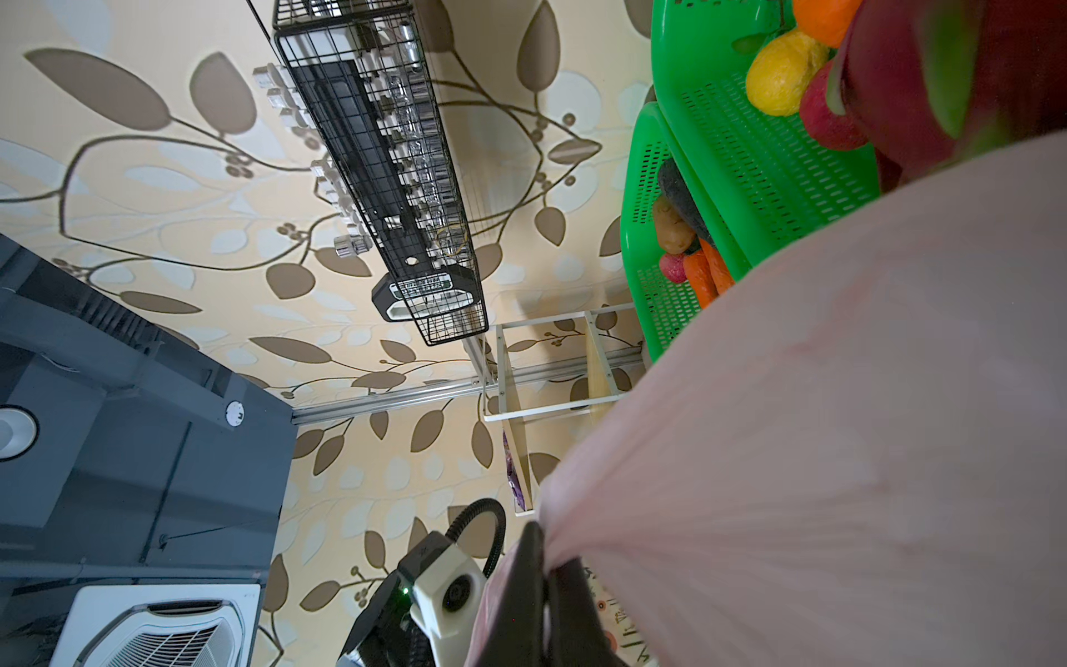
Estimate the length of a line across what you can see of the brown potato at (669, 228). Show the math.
Real size ≈ 7.0 cm
Opposite edges: (652, 208), (686, 249)
Size in pixels = √((686 − 652)² + (249 − 208)²) = 53 px
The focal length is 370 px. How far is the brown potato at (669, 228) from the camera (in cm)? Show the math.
Distance from the camera = focal length × real size ÷ size in pixels = 370 × 7.0 ÷ 53 = 48.9 cm
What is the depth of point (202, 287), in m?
0.606
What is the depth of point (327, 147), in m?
0.290
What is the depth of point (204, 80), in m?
0.389
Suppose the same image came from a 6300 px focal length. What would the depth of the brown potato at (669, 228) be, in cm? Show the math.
Distance from the camera = focal length × real size ÷ size in pixels = 6300 × 7.0 ÷ 53 = 832.1 cm
